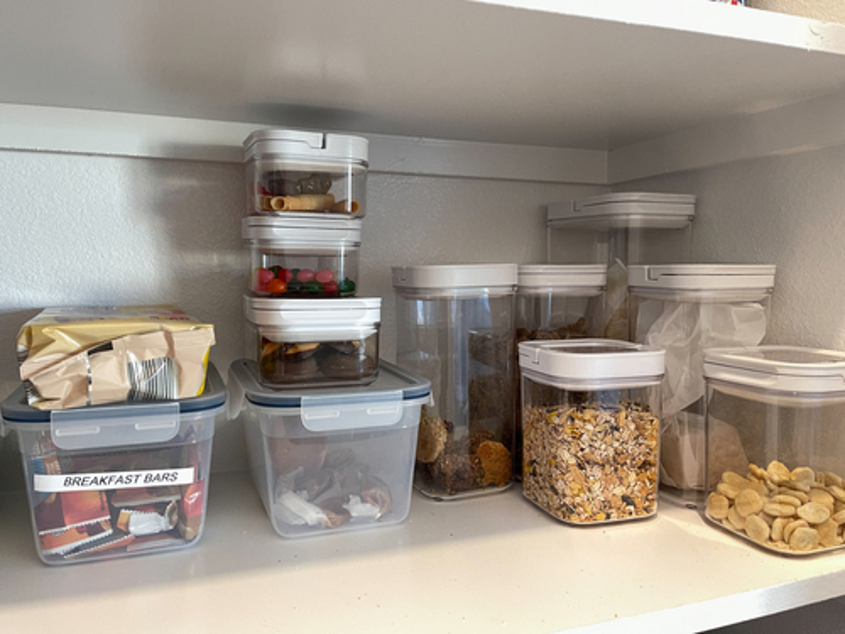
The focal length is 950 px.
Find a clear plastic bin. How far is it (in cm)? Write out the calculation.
Location: (685, 340)
Edges: (673, 501), (707, 264)
Apparent size = √((707 − 673)² + (501 − 264)²) = 239 px
Actual size ≈ 21.0 cm
Distance from the camera = focal length × actual size ÷ apparent size = 950 × 21.0 ÷ 239 = 83.5 cm
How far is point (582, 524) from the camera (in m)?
0.768
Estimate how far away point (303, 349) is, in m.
0.762
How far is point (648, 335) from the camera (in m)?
0.859
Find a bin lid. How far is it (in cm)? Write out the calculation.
Location: (332, 398)
Edges: (228, 396), (430, 399)
Apparent size = √((430 − 228)² + (399 − 396)²) = 202 px
Actual size ≈ 16.0 cm
Distance from the camera = focal length × actual size ÷ apparent size = 950 × 16.0 ÷ 202 = 75.2 cm
